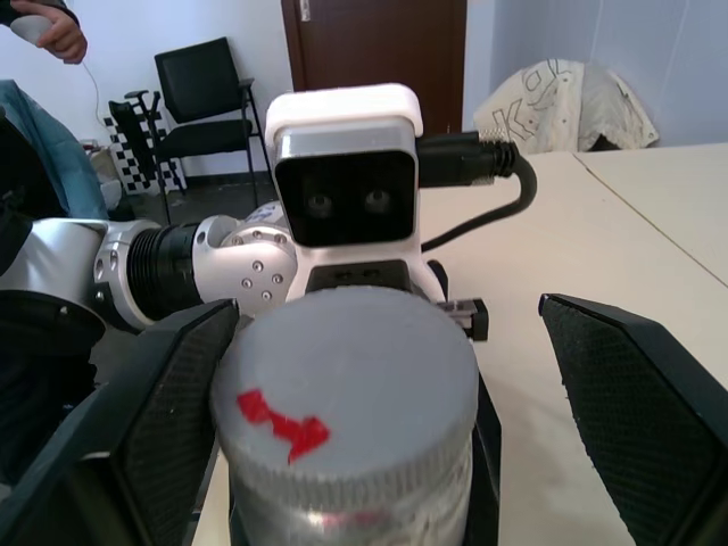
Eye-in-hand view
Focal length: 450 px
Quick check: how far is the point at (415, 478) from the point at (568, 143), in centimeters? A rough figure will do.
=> around 128cm
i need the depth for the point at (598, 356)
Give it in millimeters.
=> around 79mm
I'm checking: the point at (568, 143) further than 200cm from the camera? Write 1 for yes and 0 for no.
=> 0
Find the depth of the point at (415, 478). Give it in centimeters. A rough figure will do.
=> around 7cm
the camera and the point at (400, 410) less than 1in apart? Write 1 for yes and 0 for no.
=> 0
